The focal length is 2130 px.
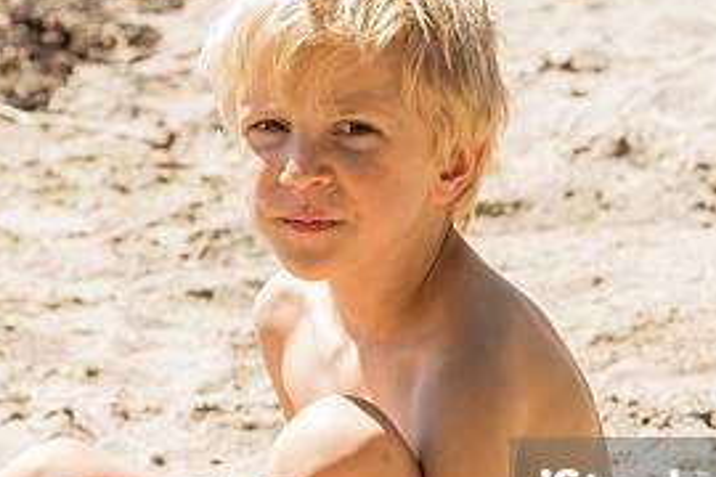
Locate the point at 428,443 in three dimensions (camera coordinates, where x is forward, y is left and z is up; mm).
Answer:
(2421, -80, -235)

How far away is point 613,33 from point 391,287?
3.10 meters

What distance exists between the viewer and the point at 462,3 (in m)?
2.53

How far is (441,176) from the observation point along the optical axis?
2.56m

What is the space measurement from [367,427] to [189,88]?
3.22m

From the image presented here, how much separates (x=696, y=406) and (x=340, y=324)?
3.92ft

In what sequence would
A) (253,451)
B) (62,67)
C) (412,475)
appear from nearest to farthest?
(412,475)
(253,451)
(62,67)

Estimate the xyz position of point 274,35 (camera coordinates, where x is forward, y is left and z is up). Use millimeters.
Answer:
(2459, 96, 233)

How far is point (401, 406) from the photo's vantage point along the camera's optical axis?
2.51 metres

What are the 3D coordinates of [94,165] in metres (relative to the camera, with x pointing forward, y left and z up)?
(5.05, 0.62, 0.17)

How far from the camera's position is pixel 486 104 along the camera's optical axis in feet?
8.34

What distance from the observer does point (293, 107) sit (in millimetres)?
2486

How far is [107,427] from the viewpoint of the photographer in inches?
150

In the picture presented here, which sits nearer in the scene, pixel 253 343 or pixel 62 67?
pixel 253 343

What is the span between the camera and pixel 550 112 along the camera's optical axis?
16.6ft

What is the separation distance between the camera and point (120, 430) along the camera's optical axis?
3.79 metres

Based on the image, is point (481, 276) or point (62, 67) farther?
point (62, 67)

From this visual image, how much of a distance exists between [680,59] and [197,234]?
1.40m

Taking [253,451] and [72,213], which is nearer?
[253,451]

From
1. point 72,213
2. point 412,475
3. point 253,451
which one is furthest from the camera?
point 72,213

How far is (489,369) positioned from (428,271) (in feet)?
0.65

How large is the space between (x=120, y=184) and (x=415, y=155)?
2.51m

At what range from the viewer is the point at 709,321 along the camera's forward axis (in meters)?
4.05
